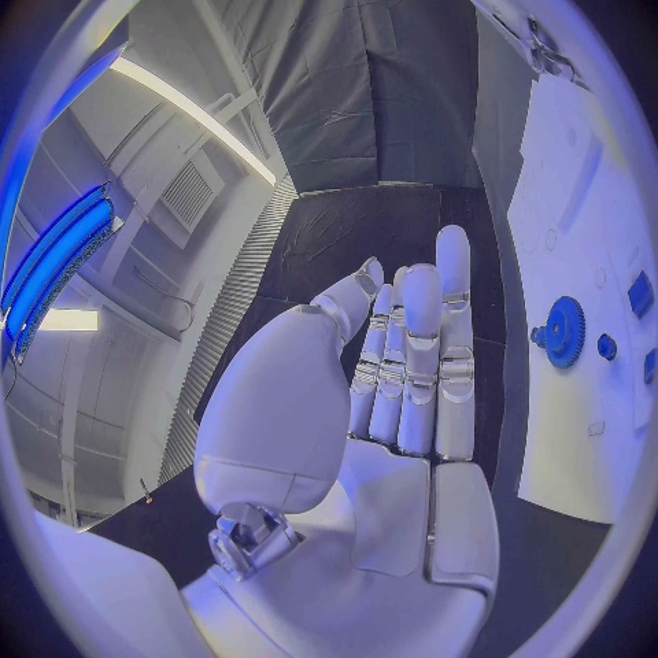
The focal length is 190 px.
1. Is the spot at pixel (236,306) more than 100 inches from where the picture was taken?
nope
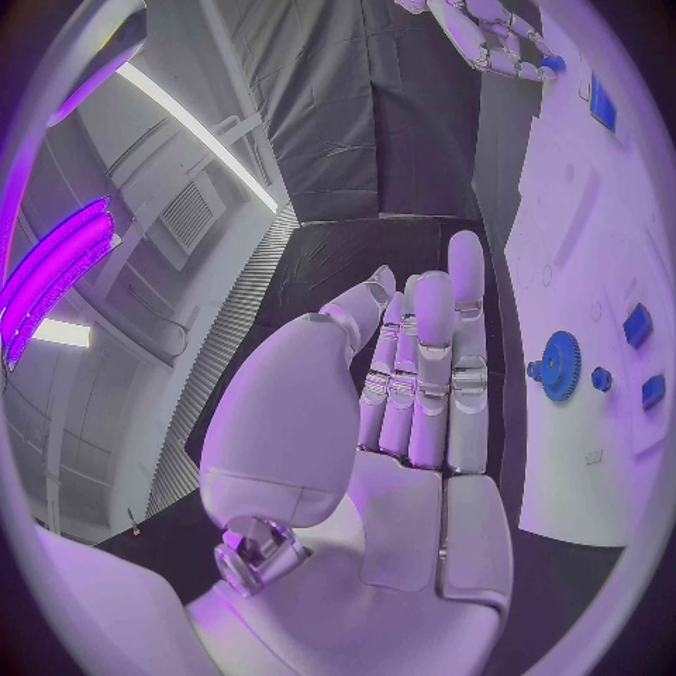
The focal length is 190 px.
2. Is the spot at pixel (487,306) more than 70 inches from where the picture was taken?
nope
